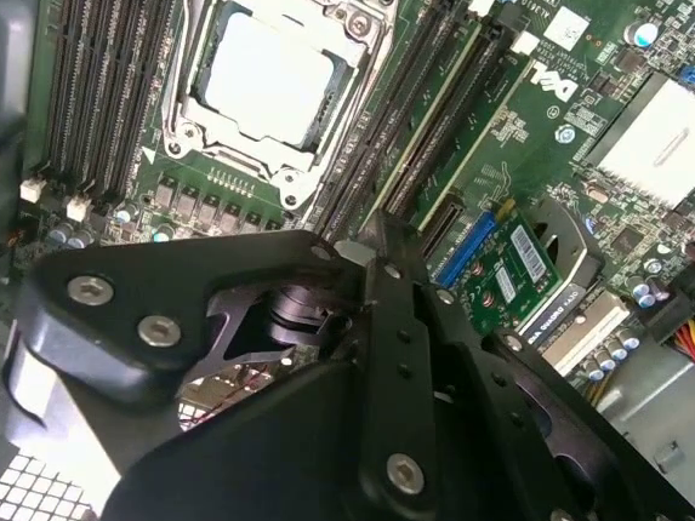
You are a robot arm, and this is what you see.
When the point at <446, 305> and the CPU socket at pixel <267, 75> are compared by camera distance, the farther is the CPU socket at pixel <267, 75>.
The thin green ram stick at pixel <466, 136> sits 7.3 inches from the camera.
From the CPU socket at pixel <267, 75> to the thin green ram stick at pixel <466, 136> it is 3.2 inches.
From the camera's viewpoint, the closer of the point at <488, 399> and the point at <396, 502> is the point at <396, 502>.
The point at <396, 502> lies at a distance from the point at <357, 400> of about 0.8 inches.
From the camera's viewpoint, the closer of the point at <438, 141> and the point at <357, 400> is the point at <357, 400>.
From the look of it, the point at <412, 67> is 7.5 inches from the camera.
